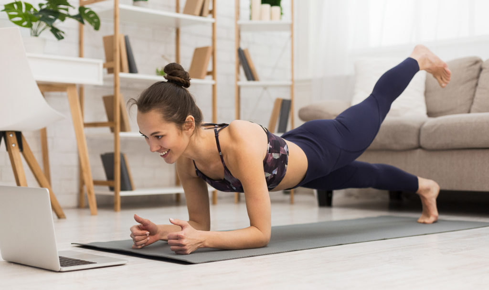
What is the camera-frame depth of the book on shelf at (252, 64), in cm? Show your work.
Edge pixels: (245, 48), (257, 81)
Physical size parallel to the image plane ≈ 24.7 cm
Apparent size = √((257 − 245)² + (81 − 48)²) = 35 px
Focal length ≈ 570 px
Distance = focal length × physical size / apparent size = 570 × 24.7 / 35 = 402.3 cm
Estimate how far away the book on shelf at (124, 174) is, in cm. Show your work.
Edge pixels: (111, 152), (122, 191)
Physical size parallel to the image plane ≈ 24.1 cm
Apparent size = √((122 − 111)² + (191 − 152)²) = 41 px
Distance = focal length × physical size / apparent size = 570 × 24.1 / 41 = 335.0 cm
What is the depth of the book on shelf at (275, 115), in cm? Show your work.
Edge pixels: (279, 97), (271, 132)
Physical size parallel to the image plane ≈ 25.5 cm
Apparent size = √((279 − 271)² + (132 − 97)²) = 36 px
Distance = focal length × physical size / apparent size = 570 × 25.5 / 36 = 403.8 cm
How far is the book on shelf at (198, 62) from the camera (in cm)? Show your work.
Edge pixels: (203, 46), (196, 78)
Physical size parallel to the image plane ≈ 22.1 cm
Apparent size = √((203 − 196)² + (78 − 46)²) = 33 px
Distance = focal length × physical size / apparent size = 570 × 22.1 / 33 = 381.7 cm
